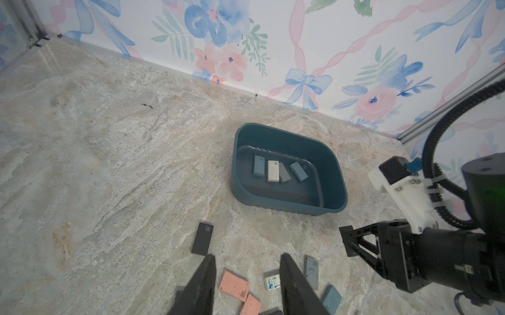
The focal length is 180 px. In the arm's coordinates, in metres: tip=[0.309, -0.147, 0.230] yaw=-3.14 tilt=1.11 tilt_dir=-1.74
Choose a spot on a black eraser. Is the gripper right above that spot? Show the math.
Black eraser: at (204, 232)
Spot straight below the gripper: (200, 281)
Error right in the picture ≈ -0.006 m, after correcting for the viewing angle (in raw pixels, the point is right of the landing spot)
Error up in the picture ≈ 0.064 m
Picture right, in the arm's axes = (cos(yaw), sin(yaw)) = (cos(-3.14), sin(-3.14)) = (-1.000, -0.002)
Picture up, in the arm's axes = (-sin(yaw), cos(yaw)) = (0.002, -1.000)
Move = error right × picture right + error up × picture up = -0.006 × (-1.000, -0.002) + 0.064 × (0.002, -1.000) = (0.006, -0.064) m
Goal = tip + move = (0.309, -0.147) + (0.006, -0.064) = (0.315, -0.211) m
Length of the move = √(0.006² + (-0.064)²) = 0.064 m
Lined up (within 0.02 m)? 0.064 ≥ 0.02, so no
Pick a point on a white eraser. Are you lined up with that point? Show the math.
White eraser: at (272, 163)
Spot straight below the gripper: (200, 281)
Error right in the picture ≈ 0.123 m
Error up in the picture ≈ 0.211 m
Picture right, in the arm's axes = (cos(yaw), sin(yaw)) = (cos(-3.14), sin(-3.14)) = (-1.000, -0.002)
Picture up, in the arm's axes = (-sin(yaw), cos(yaw)) = (0.002, -1.000)
Move = error right × picture right + error up × picture up = 0.123 × (-1.000, -0.002) + 0.211 × (0.002, -1.000) = (-0.123, -0.211) m
Goal = tip + move = (0.309, -0.147) + (-0.123, -0.211) = (0.186, -0.358) m
Length of the move = √((-0.123)² + (-0.211)²) = 0.244 m
Lined up (within 0.02 m)? 0.244 ≥ 0.02, so no
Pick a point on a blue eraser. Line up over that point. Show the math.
Blue eraser: at (332, 298)
Spot straight below the gripper: (200, 281)
Error right in the picture ≈ 0.225 m
Error up in the picture ≈ -0.019 m
Picture right, in the arm's axes = (cos(yaw), sin(yaw)) = (cos(-3.14), sin(-3.14)) = (-1.000, -0.002)
Picture up, in the arm's axes = (-sin(yaw), cos(yaw)) = (0.002, -1.000)
Move = error right × picture right + error up × picture up = 0.225 × (-1.000, -0.002) + (-0.019) × (0.002, -1.000) = (-0.225, 0.019) m
Goal = tip + move = (0.309, -0.147) + (-0.225, 0.019) = (0.084, -0.128) m
Length of the move = √((-0.225)² + 0.019²) = 0.226 m
Lined up already (within 0.02 m)? 0.226 ≥ 0.02, so no
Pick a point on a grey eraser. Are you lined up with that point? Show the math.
Grey eraser: at (295, 166)
Spot straight below the gripper: (200, 281)
Error right in the picture ≈ 0.188 m
Error up in the picture ≈ 0.221 m
Picture right, in the arm's axes = (cos(yaw), sin(yaw)) = (cos(-3.14), sin(-3.14)) = (-1.000, -0.002)
Picture up, in the arm's axes = (-sin(yaw), cos(yaw)) = (0.002, -1.000)
Move = error right × picture right + error up × picture up = 0.188 × (-1.000, -0.002) + 0.221 × (0.002, -1.000) = (-0.188, -0.221) m
Goal = tip + move = (0.309, -0.147) + (-0.188, -0.221) = (0.121, -0.368) m
Length of the move = √((-0.188)² + (-0.221)²) = 0.290 m
Lined up (within 0.02 m)? 0.290 ≥ 0.02, so no
